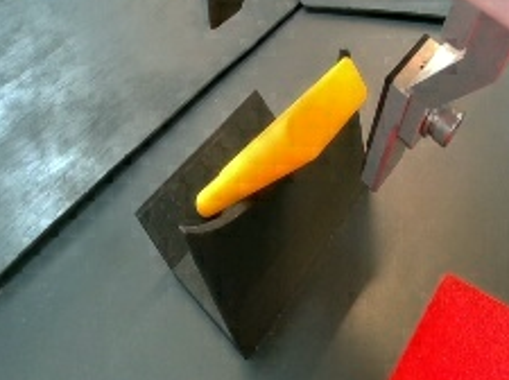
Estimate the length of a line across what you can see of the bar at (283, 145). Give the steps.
Real size ≈ 1.9 cm
Endpoints: (267, 128), (303, 166)
Apparent size = √((303 - 267)² + (166 - 128)²) = 52 px
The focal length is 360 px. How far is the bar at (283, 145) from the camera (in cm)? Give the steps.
Depth = focal length × real size / apparent size = 360 × 1.9 / 52 = 13.2 cm
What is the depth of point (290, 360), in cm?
18.2
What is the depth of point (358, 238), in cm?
21.6
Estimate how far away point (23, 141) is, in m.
0.34
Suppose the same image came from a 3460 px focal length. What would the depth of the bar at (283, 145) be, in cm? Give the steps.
Depth = focal length × real size / apparent size = 3460 × 1.9 / 52 = 126.4 cm
